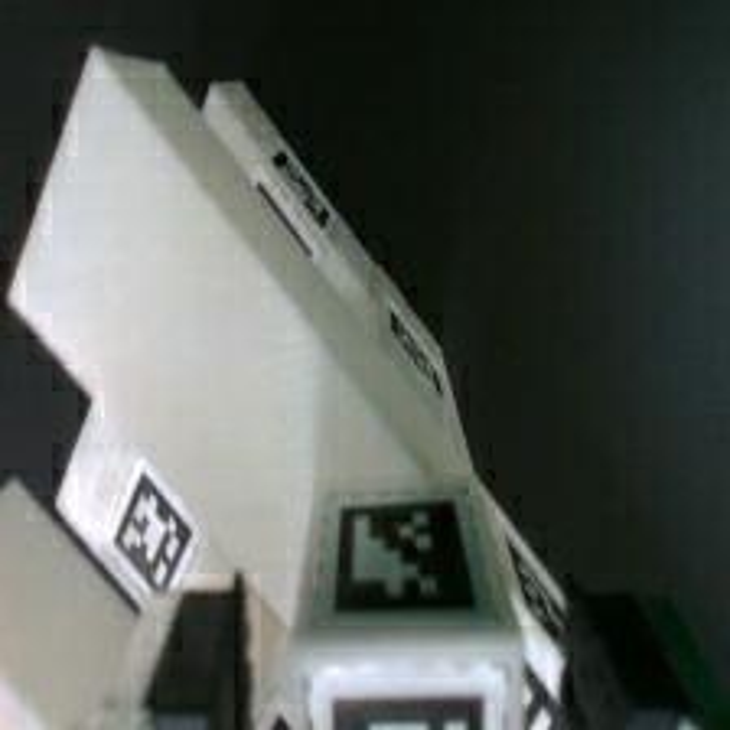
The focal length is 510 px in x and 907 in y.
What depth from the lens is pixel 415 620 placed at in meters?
0.06

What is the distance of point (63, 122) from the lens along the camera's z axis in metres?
0.19

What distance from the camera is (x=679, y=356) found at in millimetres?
198

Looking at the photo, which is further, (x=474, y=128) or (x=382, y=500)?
(x=474, y=128)

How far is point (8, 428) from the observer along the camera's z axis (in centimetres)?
20.3

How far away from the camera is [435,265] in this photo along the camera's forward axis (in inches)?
7.60

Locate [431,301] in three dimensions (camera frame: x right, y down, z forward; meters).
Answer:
(0.023, -0.012, 0.196)

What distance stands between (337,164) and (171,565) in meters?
0.10

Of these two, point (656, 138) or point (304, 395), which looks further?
point (656, 138)

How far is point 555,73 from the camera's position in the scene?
183 millimetres

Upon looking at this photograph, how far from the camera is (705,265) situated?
0.19m

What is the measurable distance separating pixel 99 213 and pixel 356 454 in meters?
0.05

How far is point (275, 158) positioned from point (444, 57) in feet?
0.21

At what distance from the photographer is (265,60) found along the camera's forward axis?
18.3 cm

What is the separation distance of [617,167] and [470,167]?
0.174 ft

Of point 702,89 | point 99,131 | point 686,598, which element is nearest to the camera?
point 99,131

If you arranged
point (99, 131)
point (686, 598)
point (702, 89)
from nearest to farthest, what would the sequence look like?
point (99, 131) → point (702, 89) → point (686, 598)

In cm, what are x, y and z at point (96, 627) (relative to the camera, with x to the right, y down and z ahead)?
(-6.3, 3.5, 11.9)

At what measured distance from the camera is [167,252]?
0.294 ft

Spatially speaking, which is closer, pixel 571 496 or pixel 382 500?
pixel 382 500

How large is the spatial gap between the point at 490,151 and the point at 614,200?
0.153ft

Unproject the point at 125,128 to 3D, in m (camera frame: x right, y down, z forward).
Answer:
(-0.041, -0.022, 0.087)

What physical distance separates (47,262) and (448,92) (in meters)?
0.13
